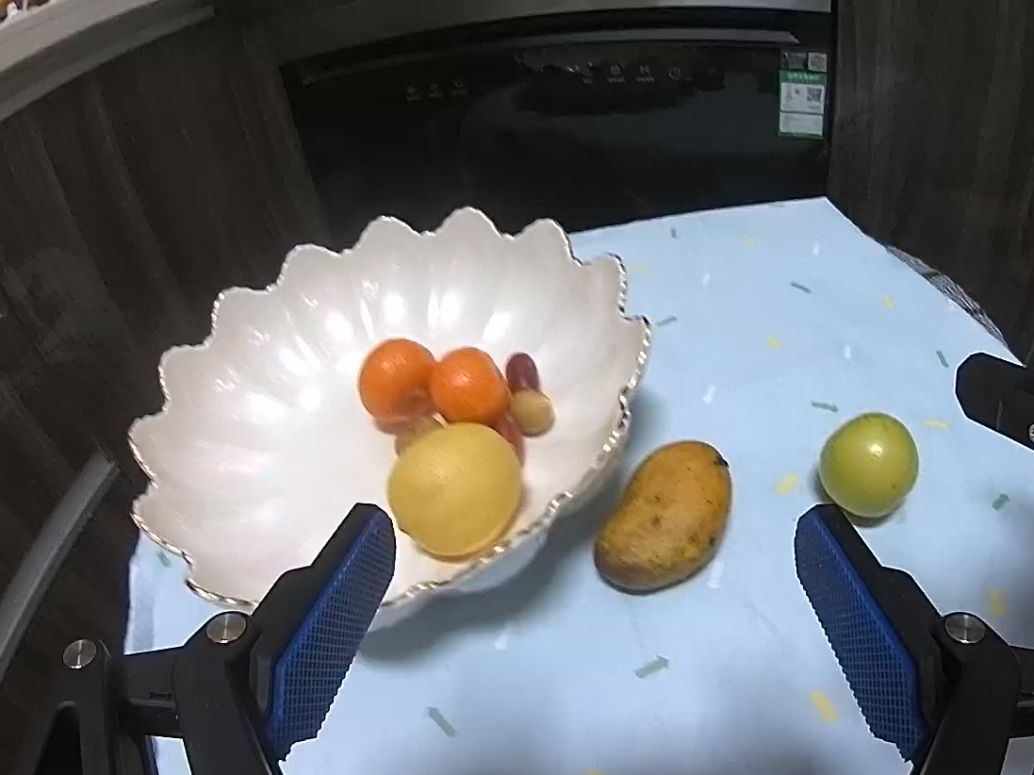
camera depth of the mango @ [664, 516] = 23.3 cm.
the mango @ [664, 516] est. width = 4.8 cm.
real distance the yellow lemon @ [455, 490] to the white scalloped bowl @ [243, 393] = 18.6 cm.
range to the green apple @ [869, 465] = 22.9 cm.
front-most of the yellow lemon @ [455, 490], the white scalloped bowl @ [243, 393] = The yellow lemon.
